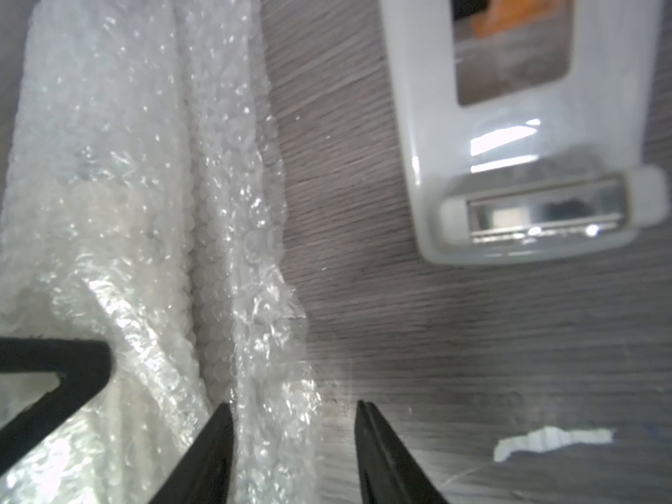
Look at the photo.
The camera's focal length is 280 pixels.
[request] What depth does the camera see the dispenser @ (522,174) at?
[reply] roughly 3.0 inches
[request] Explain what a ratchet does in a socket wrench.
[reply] It lets the handle swing back freely while turning the fastener in only one direction.
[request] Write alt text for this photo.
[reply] Bubble wrap lies beside a pale plastic device with a metal strip on a dark wood-grain surface.
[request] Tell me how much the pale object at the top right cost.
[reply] Can't tell its price from a photo.
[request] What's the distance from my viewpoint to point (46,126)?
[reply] roughly 4.1 inches
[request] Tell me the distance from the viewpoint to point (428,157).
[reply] roughly 3.3 inches
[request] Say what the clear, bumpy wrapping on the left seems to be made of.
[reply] It seems to be made of clear plastic film with air bubbles in it.
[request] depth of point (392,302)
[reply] roughly 4.6 inches
